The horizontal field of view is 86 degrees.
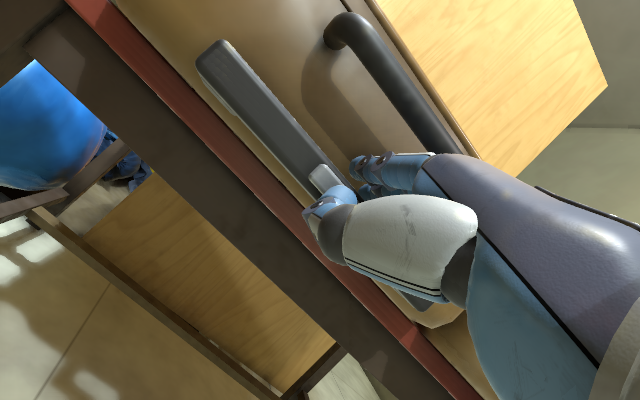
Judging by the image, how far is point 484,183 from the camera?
87mm

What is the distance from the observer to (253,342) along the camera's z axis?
1.091m

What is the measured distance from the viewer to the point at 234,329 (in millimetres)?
1063

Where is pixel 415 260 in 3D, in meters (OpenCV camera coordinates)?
(0.022, 0.014, 0.079)

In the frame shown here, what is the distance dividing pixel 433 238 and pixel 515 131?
4.372 ft

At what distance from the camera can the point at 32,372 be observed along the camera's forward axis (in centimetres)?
52.6

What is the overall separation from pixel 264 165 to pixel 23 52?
0.613ft

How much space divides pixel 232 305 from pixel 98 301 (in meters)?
0.370

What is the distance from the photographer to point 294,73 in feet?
0.638

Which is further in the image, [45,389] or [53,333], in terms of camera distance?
[53,333]

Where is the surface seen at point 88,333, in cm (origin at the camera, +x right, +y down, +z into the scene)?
(-45.4, 26.2, 67.6)

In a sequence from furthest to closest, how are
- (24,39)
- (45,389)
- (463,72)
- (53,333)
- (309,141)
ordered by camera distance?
(463,72)
(53,333)
(45,389)
(24,39)
(309,141)

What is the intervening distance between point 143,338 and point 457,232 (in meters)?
0.902

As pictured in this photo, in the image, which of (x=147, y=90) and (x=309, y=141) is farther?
(x=147, y=90)

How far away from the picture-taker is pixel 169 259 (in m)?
0.962

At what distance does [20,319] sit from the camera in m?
0.579

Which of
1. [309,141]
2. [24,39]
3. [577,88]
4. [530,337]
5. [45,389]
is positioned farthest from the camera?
[577,88]

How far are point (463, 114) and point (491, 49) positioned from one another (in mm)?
221

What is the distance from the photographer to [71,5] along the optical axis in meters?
0.225

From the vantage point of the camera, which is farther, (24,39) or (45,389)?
(45,389)

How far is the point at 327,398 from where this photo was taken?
1479 mm

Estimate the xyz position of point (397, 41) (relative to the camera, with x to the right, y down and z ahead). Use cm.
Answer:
(4.6, -9.4, 20.4)

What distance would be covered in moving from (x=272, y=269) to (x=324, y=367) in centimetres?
84.4
